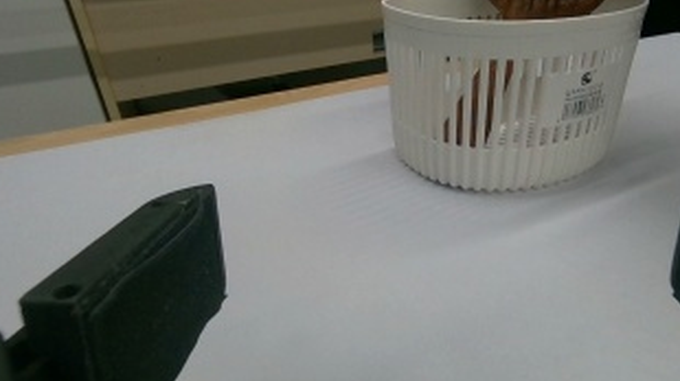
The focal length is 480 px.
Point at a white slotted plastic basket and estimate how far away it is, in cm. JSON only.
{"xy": [551, 62], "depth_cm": 23.9}
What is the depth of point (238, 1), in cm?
130.8
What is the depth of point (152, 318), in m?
0.067
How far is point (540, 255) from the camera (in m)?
0.235
